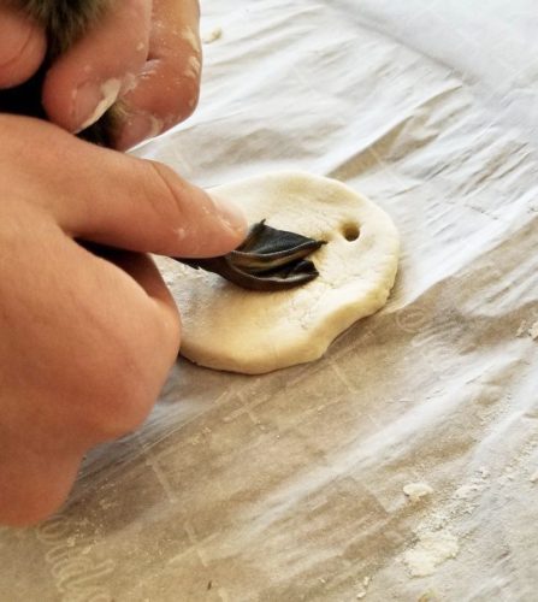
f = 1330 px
Please report the distance between the lens and the pale dough disc seen at [297, 310].
14.9 inches
What's the 3D distance the pale dough disc seen at [297, 310] to the point at [380, 497]?
2.5 inches
Guess how far the point at [380, 497] is from the lens.
13.4 inches
Give the depth of the point at [459, 343] relative to the camera.
14.7 inches
What is the distance between the point at [243, 192] and the point at [468, 334], measured point to point?
3.4 inches
Can you tell how far the point at [243, 192] is from the camera?
16.4 inches
Tell me if the point at [468, 334] is beyond 6.2 inches from the camera. (Y/N)
Y
